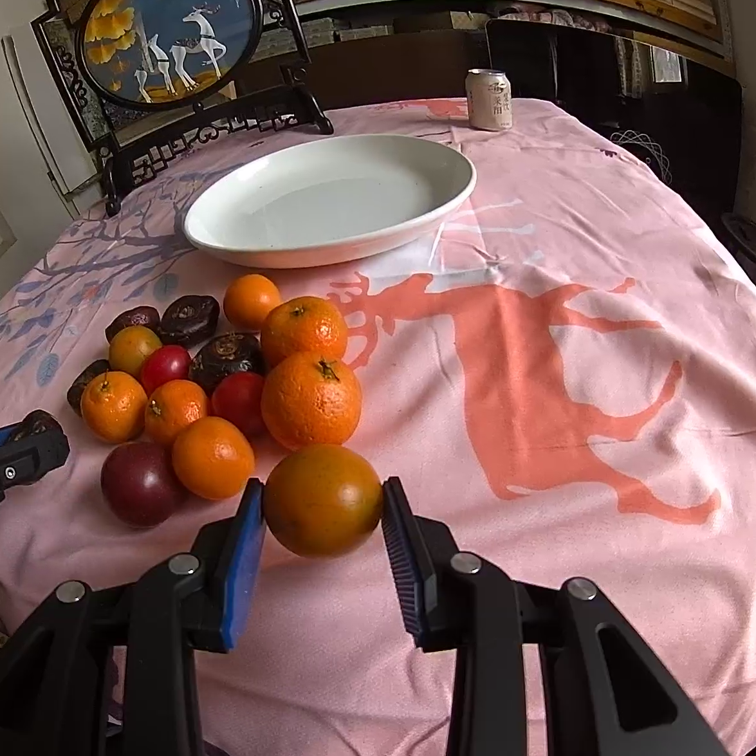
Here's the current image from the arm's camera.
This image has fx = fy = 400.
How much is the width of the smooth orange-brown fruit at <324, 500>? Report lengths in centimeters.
The smooth orange-brown fruit at <324, 500>: about 3.3 cm.
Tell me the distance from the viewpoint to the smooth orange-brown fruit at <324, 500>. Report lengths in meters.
Around 0.103 m.
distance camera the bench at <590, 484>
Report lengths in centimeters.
Roughly 13.5 cm.
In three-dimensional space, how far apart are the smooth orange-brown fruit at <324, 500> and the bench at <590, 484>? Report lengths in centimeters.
That's roughly 11.5 cm.
